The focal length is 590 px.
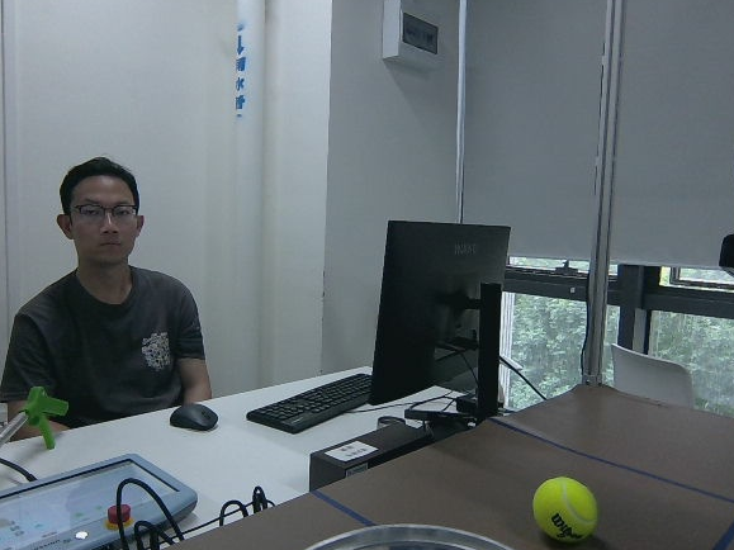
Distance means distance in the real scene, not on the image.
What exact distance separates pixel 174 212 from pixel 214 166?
0.962 feet

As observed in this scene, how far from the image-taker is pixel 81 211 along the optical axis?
1.314m

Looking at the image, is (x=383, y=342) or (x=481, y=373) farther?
(x=481, y=373)

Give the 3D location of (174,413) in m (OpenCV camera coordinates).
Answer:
(-0.410, 0.296, 1.249)

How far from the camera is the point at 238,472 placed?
39.97 inches

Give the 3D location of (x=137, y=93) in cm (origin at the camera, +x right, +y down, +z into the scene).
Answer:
(-97.0, -77.0, 248.7)

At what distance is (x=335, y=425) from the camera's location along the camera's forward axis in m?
1.275

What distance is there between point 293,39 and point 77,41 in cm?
84.7

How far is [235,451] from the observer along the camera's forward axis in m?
1.104

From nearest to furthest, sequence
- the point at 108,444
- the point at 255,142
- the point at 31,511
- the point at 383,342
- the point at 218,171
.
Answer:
the point at 31,511 < the point at 383,342 < the point at 108,444 < the point at 255,142 < the point at 218,171

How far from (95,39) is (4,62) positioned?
36.2 cm

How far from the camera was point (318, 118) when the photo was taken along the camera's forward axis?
2.411 m

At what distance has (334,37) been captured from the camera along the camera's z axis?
237.7cm

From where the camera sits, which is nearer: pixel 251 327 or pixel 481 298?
pixel 481 298

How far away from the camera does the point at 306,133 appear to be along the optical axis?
246.0 cm

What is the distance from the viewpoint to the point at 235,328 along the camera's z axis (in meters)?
2.628

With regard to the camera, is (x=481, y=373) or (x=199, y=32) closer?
(x=481, y=373)

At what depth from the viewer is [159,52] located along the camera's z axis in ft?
8.319

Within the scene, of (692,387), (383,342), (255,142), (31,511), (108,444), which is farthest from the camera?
(255,142)

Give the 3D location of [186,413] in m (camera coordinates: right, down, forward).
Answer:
(-0.378, 0.292, 1.233)

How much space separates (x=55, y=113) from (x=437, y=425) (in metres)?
1.956

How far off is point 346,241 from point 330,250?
0.105m

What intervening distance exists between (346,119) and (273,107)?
360mm
